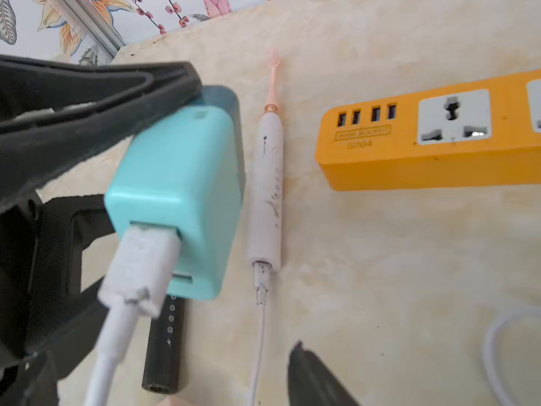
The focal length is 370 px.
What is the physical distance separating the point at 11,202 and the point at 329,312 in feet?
0.666

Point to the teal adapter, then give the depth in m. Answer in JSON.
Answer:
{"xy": [176, 168], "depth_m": 0.084}

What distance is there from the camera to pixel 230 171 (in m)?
0.101

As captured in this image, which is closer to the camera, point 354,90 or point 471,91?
point 471,91

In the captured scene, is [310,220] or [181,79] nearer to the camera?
[181,79]

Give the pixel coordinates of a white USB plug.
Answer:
[138, 267]

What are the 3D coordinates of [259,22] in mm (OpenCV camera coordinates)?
(-15, -206, 450)

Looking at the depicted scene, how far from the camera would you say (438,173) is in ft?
0.821

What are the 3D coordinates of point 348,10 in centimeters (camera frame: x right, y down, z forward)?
(7.2, -17.9, 38.6)

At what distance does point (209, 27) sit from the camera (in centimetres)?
50.8

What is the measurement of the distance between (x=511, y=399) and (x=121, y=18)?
0.688 meters

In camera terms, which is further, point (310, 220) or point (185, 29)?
point (185, 29)

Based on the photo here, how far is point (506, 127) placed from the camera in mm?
231

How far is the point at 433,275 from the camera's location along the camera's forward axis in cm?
23.6

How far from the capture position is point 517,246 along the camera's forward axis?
9.01 inches

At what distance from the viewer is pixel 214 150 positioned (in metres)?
0.090

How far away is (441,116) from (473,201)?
0.048m

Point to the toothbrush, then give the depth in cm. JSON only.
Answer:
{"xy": [266, 168], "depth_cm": 30.5}

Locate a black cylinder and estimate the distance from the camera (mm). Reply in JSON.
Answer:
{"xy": [165, 347], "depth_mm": 253}

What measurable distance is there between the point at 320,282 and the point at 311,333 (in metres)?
0.030

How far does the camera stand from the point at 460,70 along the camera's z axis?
0.973 ft
